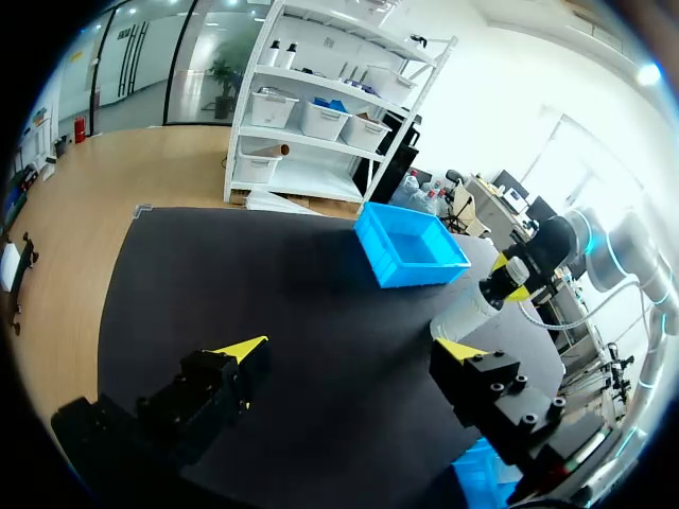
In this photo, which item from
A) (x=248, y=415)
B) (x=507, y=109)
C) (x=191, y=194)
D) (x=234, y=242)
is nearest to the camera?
(x=248, y=415)

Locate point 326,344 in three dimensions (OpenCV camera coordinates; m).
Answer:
(-0.032, 0.118, 0.293)

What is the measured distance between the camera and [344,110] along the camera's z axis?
1208 mm

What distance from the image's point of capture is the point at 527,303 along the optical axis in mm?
636

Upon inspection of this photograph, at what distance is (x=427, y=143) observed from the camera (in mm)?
2019

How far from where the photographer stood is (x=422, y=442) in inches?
8.89

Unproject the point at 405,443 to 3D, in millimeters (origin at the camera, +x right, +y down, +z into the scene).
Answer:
(77, 253, 220)

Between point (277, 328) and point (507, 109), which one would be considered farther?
point (507, 109)

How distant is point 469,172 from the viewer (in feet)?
7.938

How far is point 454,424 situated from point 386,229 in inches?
17.32

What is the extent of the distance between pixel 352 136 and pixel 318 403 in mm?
1463

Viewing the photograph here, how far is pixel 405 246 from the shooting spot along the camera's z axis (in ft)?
1.733

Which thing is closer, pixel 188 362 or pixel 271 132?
pixel 188 362

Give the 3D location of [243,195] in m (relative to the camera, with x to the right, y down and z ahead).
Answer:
(-0.742, -0.443, 1.400)

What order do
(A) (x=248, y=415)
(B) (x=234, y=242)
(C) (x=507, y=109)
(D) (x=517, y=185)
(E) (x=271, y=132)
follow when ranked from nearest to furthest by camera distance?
1. (A) (x=248, y=415)
2. (B) (x=234, y=242)
3. (E) (x=271, y=132)
4. (C) (x=507, y=109)
5. (D) (x=517, y=185)

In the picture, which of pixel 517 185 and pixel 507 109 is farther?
pixel 517 185

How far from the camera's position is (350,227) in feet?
1.640

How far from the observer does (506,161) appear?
2.357 metres

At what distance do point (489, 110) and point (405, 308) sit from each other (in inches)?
106.05

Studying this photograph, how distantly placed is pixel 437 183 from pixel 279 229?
84.56 inches

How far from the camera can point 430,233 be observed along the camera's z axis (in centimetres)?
55.8

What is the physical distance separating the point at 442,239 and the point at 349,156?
1.545m

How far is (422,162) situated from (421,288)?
7.108 ft
